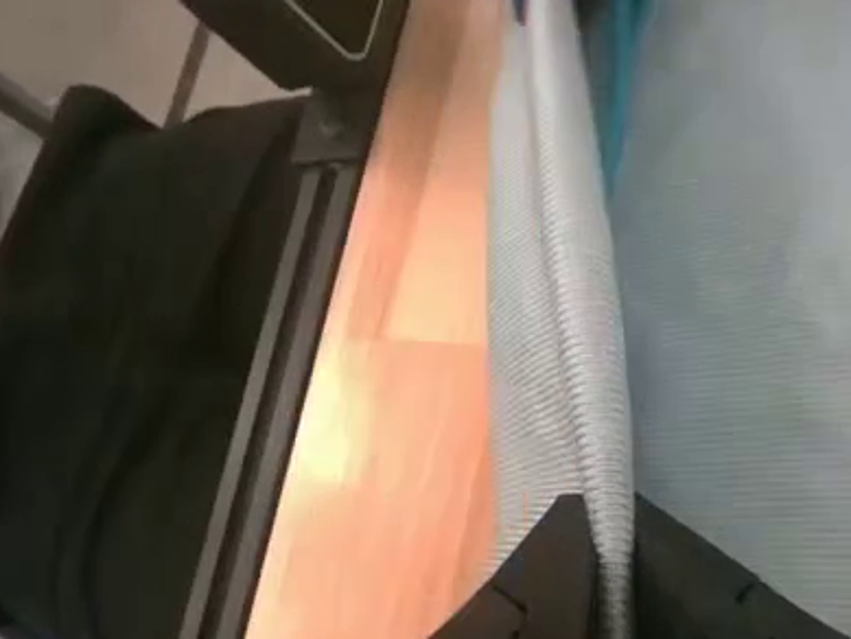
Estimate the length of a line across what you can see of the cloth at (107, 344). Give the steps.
Physical size ≈ 39.1 cm
Edges: (29, 636), (166, 129)
Size in the image = sqrt((166 - 29)^2 + (636 - 129)^2) = 525 px
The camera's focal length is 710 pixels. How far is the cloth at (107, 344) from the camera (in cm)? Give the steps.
Depth = focal length * physical size / size in the image = 710 * 39.1 / 525 = 52.9 cm
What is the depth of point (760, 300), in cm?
13.4
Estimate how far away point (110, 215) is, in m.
0.522
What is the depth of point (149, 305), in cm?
50.7
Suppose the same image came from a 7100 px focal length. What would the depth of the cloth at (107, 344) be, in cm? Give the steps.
Depth = focal length * physical size / size in the image = 7100 * 39.1 / 525 = 528.8 cm
